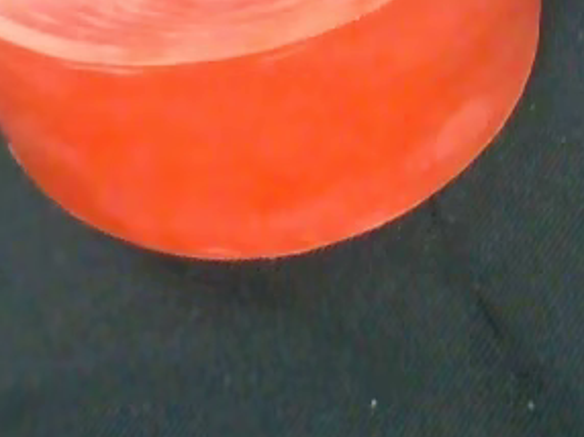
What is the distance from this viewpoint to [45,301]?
0.188 meters

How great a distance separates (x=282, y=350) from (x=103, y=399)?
0.086ft

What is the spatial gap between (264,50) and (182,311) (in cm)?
5.2

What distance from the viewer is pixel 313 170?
0.170 m

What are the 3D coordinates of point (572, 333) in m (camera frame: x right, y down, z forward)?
(0.038, 0.015, 0.175)

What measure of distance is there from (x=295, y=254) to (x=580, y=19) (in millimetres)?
61

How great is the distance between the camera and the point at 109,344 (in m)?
0.183

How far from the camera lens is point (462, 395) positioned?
17.2 centimetres

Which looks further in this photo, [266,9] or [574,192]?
[574,192]

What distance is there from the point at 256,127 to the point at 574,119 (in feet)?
0.190

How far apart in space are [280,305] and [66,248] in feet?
0.116

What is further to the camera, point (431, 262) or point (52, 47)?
point (431, 262)

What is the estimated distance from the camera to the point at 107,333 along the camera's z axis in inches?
7.23

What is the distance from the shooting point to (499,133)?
0.632ft

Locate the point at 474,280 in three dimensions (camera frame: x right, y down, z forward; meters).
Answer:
(0.026, 0.009, 0.181)

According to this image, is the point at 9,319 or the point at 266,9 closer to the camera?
the point at 266,9

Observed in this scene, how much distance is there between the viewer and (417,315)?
7.04 inches

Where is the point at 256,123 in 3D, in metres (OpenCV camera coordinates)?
(-0.005, -0.012, 0.159)

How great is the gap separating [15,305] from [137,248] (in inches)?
0.80

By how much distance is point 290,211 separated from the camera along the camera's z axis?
17.7 cm

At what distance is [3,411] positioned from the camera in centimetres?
17.9
